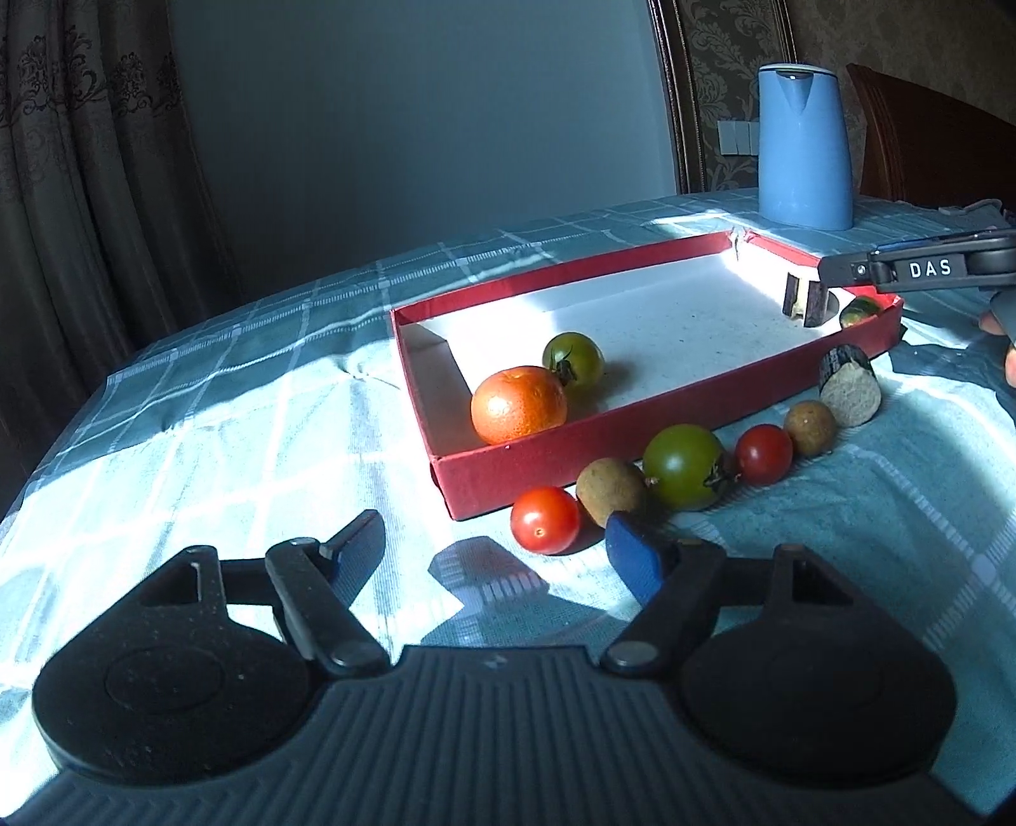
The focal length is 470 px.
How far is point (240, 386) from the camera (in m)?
0.355
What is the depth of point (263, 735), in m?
0.041
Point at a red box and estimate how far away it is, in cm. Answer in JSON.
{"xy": [571, 445], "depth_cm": 18.7}
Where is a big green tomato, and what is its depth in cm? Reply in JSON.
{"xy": [685, 466], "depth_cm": 16.2}
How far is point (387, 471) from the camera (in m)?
0.231
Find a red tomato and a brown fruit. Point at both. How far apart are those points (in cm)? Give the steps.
Red tomato: pixel (545, 520), depth ≈ 16.2 cm
Brown fruit: pixel (612, 488), depth ≈ 16.3 cm
Gap across the image ≈ 2.6 cm
Depth gap = 16.3 - 16.2 = 0.1 cm
Distance = √(gap across the image² + depth gap²) = √(2.6² + 0.1²) = 2.6 cm
